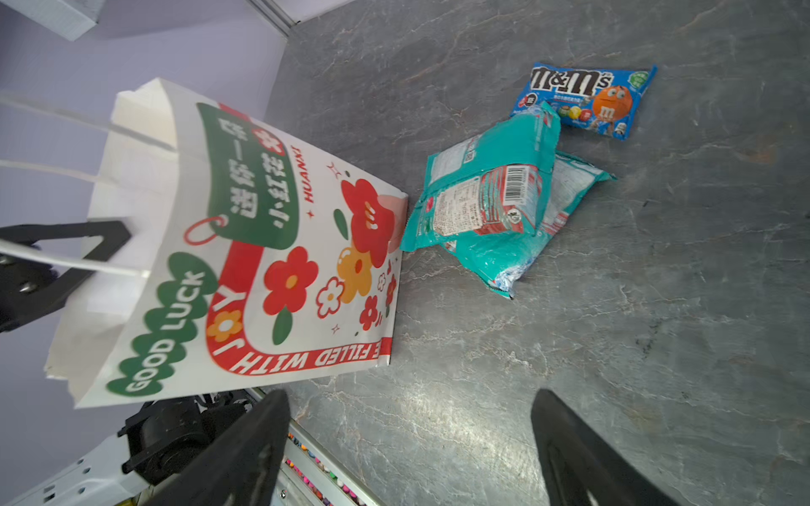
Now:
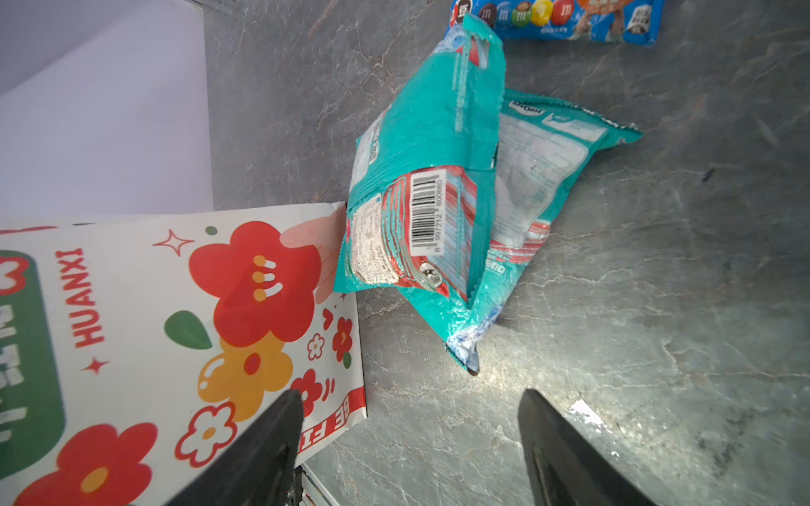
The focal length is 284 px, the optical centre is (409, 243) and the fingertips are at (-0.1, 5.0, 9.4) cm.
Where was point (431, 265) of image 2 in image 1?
[517, 209]
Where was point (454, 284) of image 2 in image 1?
[529, 220]
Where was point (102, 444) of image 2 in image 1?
[301, 261]
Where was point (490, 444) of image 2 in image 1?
[503, 366]
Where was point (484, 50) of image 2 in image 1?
[550, 119]
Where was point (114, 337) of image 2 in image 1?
[316, 204]
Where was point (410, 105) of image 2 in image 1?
[504, 134]
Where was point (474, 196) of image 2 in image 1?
[541, 183]
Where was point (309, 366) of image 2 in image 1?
[376, 293]
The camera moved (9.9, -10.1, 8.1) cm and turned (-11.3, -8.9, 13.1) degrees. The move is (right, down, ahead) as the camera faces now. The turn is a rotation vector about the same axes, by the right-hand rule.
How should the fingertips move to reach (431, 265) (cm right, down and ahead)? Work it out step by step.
Match in image 1: (517, 209)
Lens distortion: small
With the camera's turn undone = (517, 209) rotated by (11.3, 8.9, -13.1) degrees = (560, 113)
Disparity in y = 113 - 265 = -152 px
Pixels from centre = 113 - 243 = -130 px
Depth = (focal length * move down - pixels from centre * move ahead) / disparity = (284 * (-10.1) - (-130) * 8.1) / (-152) = (-2868.4 - (-1053)) / (-152) = -1815.4 / (-152) = 11.9 cm
Right of the camera = (x - centre x) * depth / focal length = (431 - 409) * 11.9 / 284 = 0.9 cm
Down from the camera = (y - centre y) * depth / focal length = (265 - 243) * 11.9 / 284 = 0.9 cm
Offset = (right, down, depth) - fingertips = (0.9, 0.9, 11.9) - (-0.1, 5.0, 9.4) = (1.0, -4.1, 2.5) cm
Would the fingertips close on that exact spot? no
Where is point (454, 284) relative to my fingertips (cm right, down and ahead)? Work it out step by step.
Match in image 1: (529, 220)
Lens distortion: small
With the camera's turn undone = (529, 220) rotated by (11.3, 8.9, -13.1) degrees = (576, 122)
Disparity in y = 122 - 284 = -162 px
Pixels from centre = 122 - 243 = -121 px
Depth = (focal length * move down - pixels from centre * move ahead) / disparity = (284 * (-10.1) - (-121) * 8.1) / (-162) = (-2868.4 - (-980.1)) / (-162) = -1888.3 / (-162) = 11.7 cm
Right of the camera = (x - centre x) * depth / focal length = (454 - 409) * 11.7 / 284 = 1.9 cm
Down from the camera = (y - centre y) * depth / focal length = (284 - 243) * 11.7 / 284 = 1.7 cm
Offset = (right, down, depth) - fingertips = (1.9, 1.7, 11.7) - (-0.1, 5.0, 9.4) = (2.0, -3.3, 2.3) cm
Would the fingertips close on that exact spot? no
